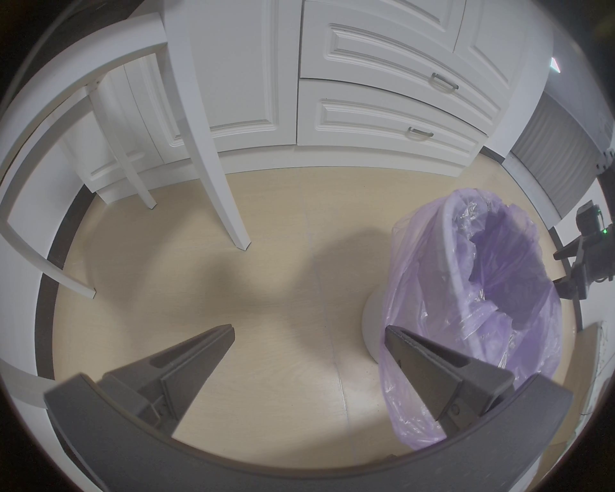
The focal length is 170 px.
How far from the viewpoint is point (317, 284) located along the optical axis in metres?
0.324

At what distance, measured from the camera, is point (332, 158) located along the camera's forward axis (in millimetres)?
492

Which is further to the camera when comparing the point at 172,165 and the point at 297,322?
the point at 172,165

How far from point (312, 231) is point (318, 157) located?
0.870 feet

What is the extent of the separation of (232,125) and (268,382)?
56.8 cm

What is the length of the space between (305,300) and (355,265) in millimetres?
132

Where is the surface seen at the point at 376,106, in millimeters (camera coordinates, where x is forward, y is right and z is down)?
(343, 186, -379)

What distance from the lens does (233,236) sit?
0.310 metres

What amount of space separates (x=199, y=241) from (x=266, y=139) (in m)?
0.320

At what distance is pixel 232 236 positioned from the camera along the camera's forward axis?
31.2cm

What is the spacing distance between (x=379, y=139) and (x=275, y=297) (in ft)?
1.736

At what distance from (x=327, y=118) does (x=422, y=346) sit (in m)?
0.495

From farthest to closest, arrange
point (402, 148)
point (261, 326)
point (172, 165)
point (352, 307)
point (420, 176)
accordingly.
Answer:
1. point (420, 176)
2. point (402, 148)
3. point (172, 165)
4. point (352, 307)
5. point (261, 326)

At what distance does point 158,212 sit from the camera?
1.279 feet

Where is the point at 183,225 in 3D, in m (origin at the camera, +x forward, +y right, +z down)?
(0.374, -0.327, -0.058)

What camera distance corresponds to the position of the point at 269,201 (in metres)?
0.428

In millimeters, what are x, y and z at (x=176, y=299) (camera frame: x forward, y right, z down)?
(282, -274, 109)

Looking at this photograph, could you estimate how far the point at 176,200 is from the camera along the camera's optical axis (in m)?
0.416

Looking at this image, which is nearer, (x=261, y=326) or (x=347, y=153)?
(x=261, y=326)

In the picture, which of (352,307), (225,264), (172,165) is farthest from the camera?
(172,165)

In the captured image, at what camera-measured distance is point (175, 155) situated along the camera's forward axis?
1.181 ft

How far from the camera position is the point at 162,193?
16.87 inches
